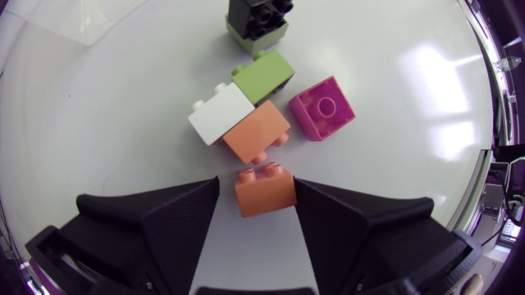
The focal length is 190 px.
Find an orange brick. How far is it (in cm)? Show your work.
Location: (265, 188)
Edge pixels: (236, 195), (293, 181)
Apparent size = √((293 - 236)² + (195 - 181)²) = 59 px
Real size ≈ 3.1 cm
Depth = focal length × real size / apparent size = 190 × 3.1 / 59 = 10.0 cm
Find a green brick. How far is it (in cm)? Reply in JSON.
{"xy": [259, 78], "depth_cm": 9.8}
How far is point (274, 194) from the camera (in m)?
0.097
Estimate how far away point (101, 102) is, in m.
0.120
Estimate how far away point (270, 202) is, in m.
0.096
